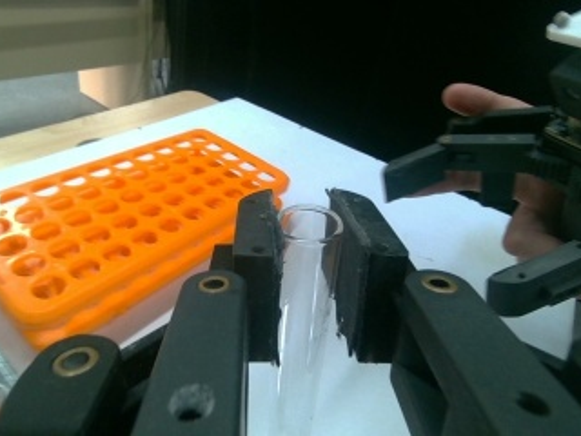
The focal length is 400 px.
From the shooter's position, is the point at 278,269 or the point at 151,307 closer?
the point at 278,269

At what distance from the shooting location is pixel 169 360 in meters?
0.055

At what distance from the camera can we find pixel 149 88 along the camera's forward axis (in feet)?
5.790

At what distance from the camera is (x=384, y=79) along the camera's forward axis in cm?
109.9

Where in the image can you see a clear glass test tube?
(304, 300)

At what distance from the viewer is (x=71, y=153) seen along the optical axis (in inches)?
16.18

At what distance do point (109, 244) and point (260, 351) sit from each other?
0.198 m

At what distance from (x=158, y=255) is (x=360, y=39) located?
3.377 feet

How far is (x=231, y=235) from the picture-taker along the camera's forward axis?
1.053 feet

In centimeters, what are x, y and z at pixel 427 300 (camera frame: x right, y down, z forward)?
(2.4, 1.5, 7.1)

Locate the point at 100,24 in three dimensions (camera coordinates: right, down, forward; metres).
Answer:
(-0.762, -0.776, 1.518)

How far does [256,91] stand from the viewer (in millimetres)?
1408

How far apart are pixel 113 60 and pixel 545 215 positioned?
1.797 metres

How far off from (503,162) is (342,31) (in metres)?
1.029

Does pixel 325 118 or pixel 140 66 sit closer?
pixel 325 118

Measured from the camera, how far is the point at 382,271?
80mm

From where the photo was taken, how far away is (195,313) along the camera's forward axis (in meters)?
0.066

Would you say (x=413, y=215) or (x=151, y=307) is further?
(x=413, y=215)
